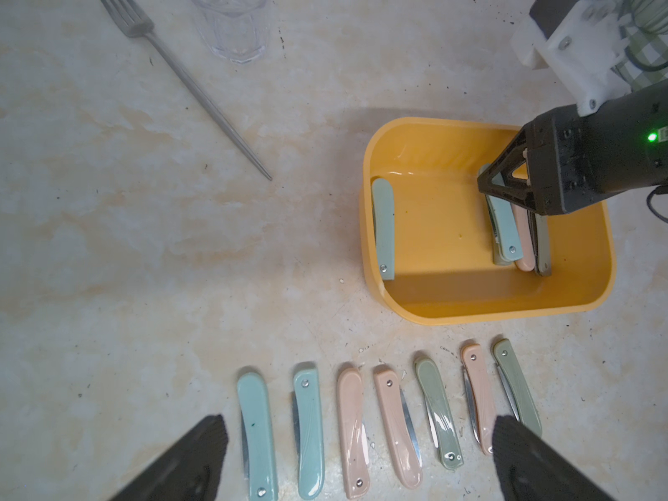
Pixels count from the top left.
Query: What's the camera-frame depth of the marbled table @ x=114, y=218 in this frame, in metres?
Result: 0.245
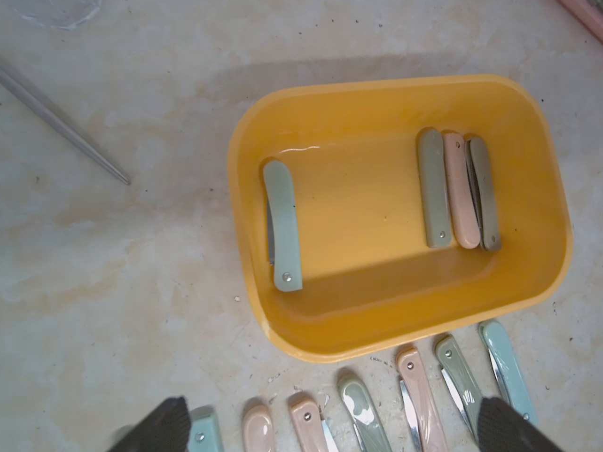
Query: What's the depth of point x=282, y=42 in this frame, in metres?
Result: 0.269
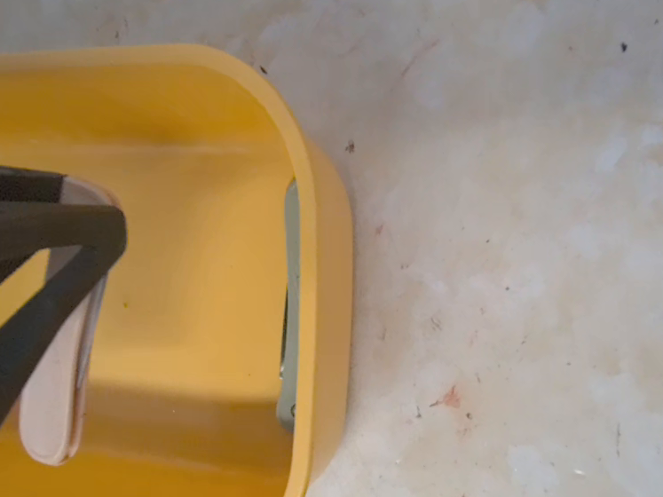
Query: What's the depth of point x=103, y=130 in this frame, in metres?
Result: 0.277
